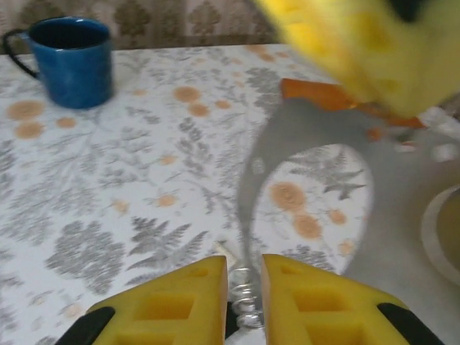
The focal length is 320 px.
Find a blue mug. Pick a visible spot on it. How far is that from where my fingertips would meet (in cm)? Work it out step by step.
Where the fingertips would meet: at (245, 270), depth ≈ 9.3 cm
Blue mug: at (71, 58), depth ≈ 35.1 cm
Ahead = object depth − fingertip depth = 35.1 − 9.3 = 25.8 cm
Right of the fingertips ≈ -18.8 cm
Down from the fingertips ≈ -13.6 cm
Straight-line distance = √(ahead² + right² + down²) = √(25.8² + (-18.8)² + (-13.6)²) = 34.7 cm
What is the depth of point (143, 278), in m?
0.262
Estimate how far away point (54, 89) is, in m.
0.380
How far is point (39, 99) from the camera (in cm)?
40.5
